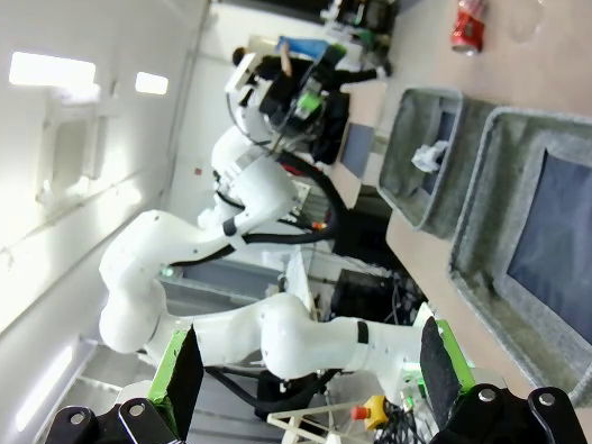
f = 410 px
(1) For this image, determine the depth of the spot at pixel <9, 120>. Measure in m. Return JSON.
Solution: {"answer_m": 1.80}
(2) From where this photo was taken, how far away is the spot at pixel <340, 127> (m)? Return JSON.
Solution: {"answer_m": 2.25}
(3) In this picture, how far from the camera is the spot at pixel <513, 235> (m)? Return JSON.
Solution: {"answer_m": 0.47}
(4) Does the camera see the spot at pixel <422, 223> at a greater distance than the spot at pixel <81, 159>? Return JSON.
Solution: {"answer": false}
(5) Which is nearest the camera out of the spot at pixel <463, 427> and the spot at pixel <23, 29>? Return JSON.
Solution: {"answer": "spot at pixel <463, 427>"}
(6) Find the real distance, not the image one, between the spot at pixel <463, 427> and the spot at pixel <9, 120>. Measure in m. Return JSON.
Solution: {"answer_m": 2.41}
